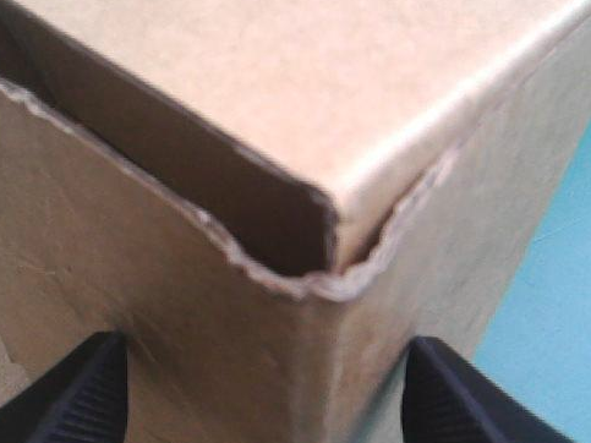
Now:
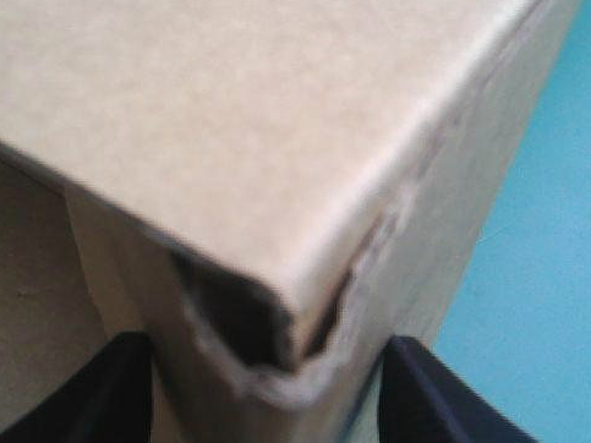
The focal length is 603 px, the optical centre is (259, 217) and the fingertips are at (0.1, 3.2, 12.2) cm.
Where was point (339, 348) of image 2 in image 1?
[379, 261]
